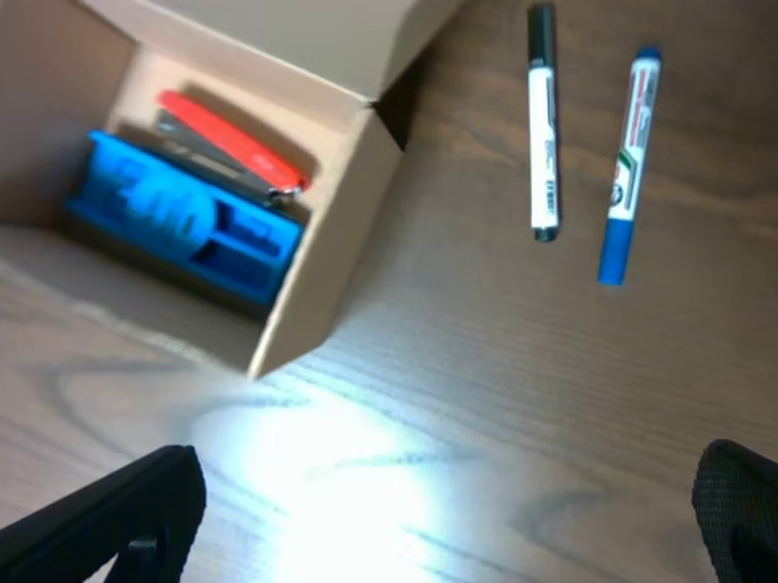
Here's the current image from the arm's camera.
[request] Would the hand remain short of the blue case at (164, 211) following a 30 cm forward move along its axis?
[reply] no
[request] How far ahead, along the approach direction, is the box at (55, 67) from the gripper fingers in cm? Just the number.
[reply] 23.9
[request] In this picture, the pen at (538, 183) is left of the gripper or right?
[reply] right
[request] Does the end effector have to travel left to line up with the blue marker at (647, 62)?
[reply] no
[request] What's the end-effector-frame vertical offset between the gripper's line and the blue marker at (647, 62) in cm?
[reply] up by 6.5
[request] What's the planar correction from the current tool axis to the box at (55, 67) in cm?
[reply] left by 21.5, then up by 6.3
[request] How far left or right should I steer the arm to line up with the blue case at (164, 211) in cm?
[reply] left by 16.6
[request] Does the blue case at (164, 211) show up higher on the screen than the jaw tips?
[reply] yes
